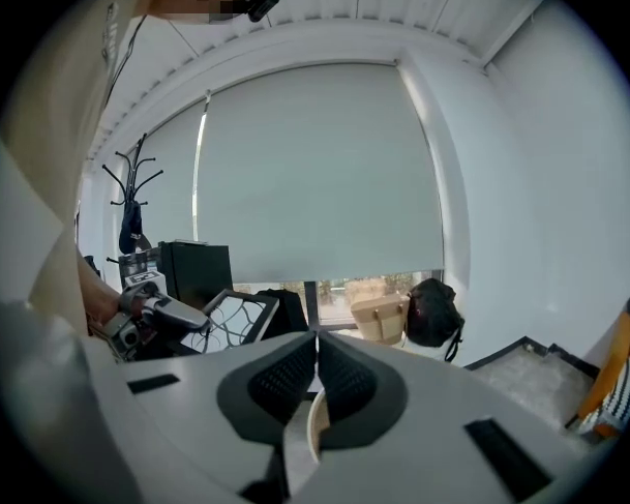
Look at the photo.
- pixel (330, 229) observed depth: 36.2 in
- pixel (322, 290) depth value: 47.5 in
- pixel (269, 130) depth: 36.3 in
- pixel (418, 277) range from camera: 47.6 in
